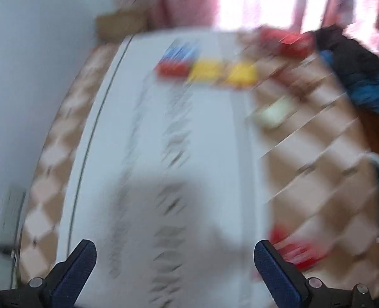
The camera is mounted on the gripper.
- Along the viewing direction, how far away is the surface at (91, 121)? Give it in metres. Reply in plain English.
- Roughly 0.281 m.
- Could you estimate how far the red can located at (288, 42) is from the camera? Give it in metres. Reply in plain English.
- About 0.278 m.
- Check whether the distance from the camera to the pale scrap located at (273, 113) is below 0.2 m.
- No
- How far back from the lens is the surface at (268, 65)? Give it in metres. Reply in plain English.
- The surface at (268, 65) sits about 0.305 m away.
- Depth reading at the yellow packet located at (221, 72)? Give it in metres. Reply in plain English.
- About 0.283 m from the camera.
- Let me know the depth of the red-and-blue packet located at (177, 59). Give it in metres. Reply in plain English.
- Close to 0.280 m.
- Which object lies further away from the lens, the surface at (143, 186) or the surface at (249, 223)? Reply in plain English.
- The surface at (143, 186) lies farther out.
